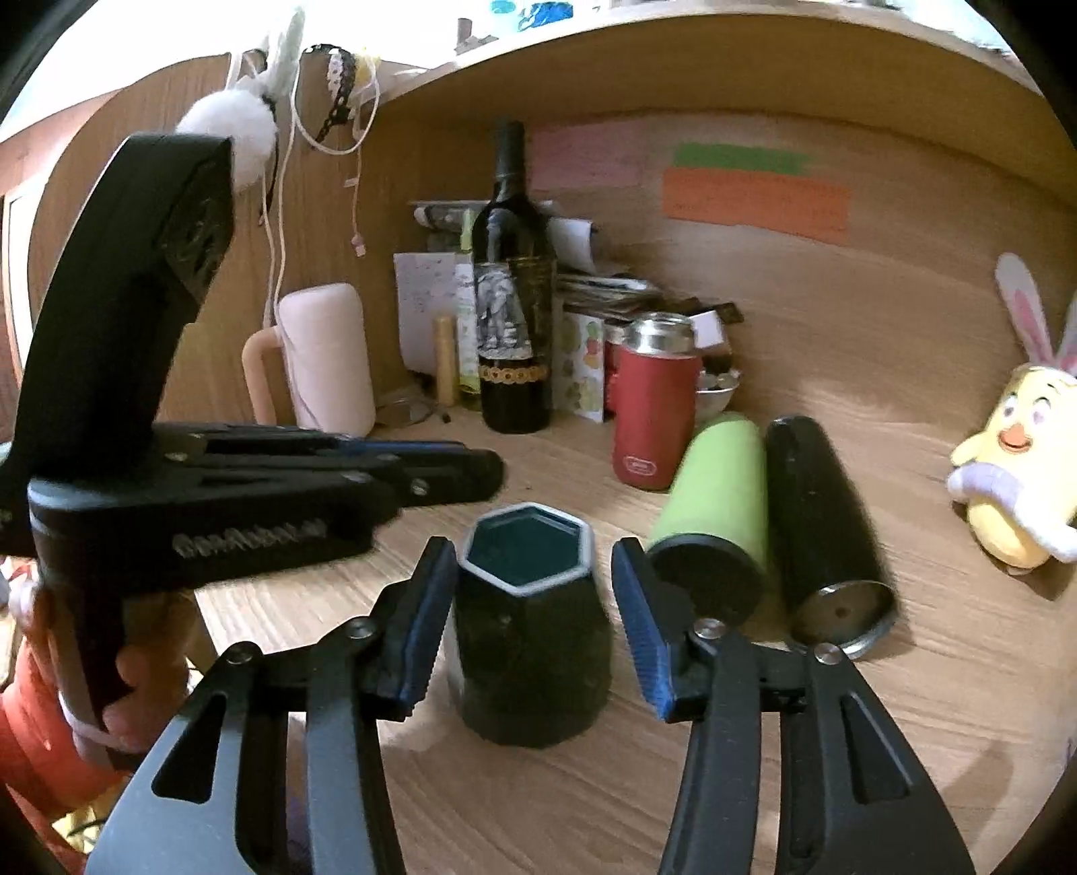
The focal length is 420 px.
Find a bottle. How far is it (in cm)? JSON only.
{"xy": [513, 262], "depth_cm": 32.6}
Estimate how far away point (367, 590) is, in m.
0.23
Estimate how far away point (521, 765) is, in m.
0.14
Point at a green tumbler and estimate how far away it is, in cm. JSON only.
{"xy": [708, 539], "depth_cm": 16.8}
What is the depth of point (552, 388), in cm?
45.1
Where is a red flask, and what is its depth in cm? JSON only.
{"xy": [659, 365], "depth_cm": 26.5}
